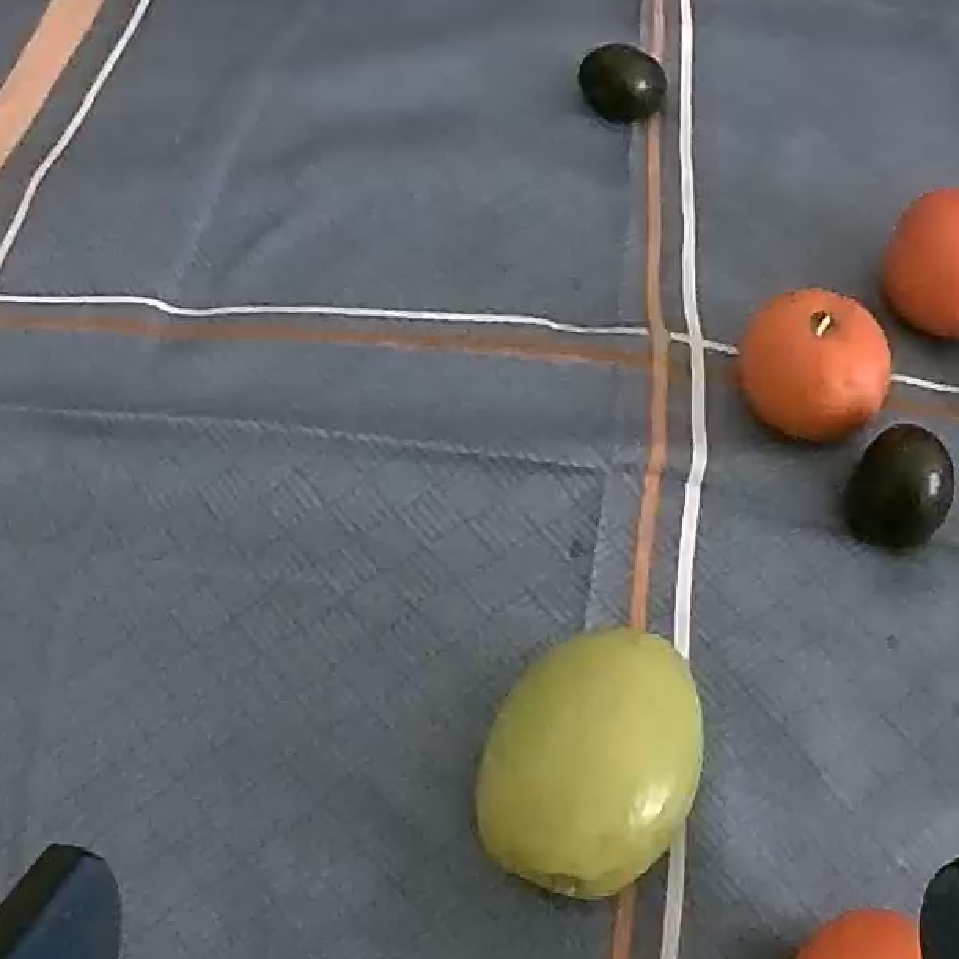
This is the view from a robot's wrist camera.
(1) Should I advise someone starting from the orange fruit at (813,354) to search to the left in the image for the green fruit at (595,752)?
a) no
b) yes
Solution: b) yes
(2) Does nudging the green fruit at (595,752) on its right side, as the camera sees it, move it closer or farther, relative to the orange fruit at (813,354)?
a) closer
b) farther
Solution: b) farther
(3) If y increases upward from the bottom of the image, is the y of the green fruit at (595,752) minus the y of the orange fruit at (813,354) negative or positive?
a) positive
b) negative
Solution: b) negative
